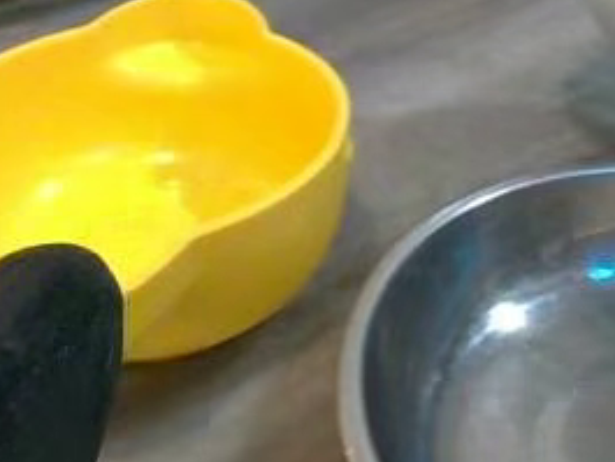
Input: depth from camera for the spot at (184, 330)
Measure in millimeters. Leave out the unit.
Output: 204
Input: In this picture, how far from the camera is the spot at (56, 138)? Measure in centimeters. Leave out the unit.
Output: 26.5
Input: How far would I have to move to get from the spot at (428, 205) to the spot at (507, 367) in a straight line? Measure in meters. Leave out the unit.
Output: 0.077
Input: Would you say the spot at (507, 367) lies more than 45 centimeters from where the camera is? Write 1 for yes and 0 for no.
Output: 0
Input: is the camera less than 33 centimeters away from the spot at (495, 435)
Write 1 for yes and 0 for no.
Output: 1
